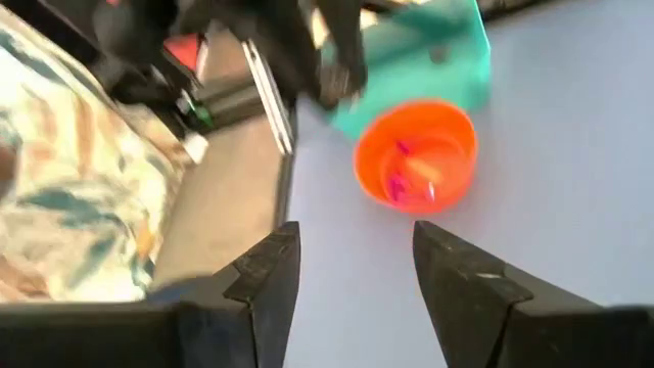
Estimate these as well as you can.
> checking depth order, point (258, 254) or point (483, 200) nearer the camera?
point (258, 254)
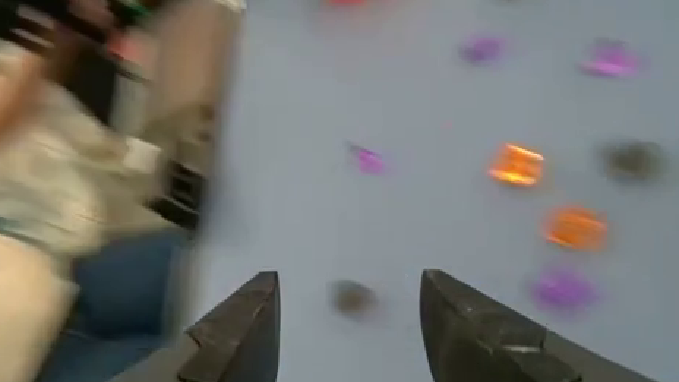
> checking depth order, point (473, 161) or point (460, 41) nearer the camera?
point (473, 161)
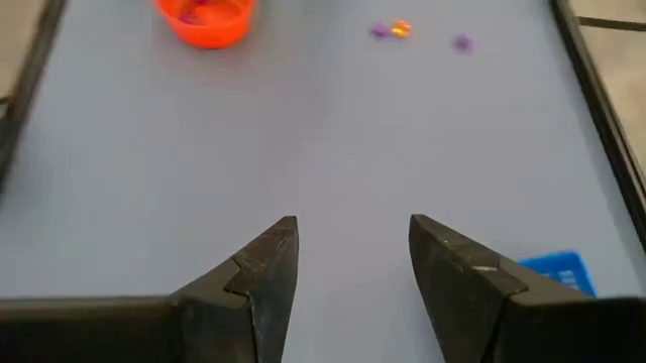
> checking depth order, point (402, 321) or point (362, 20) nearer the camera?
point (402, 321)
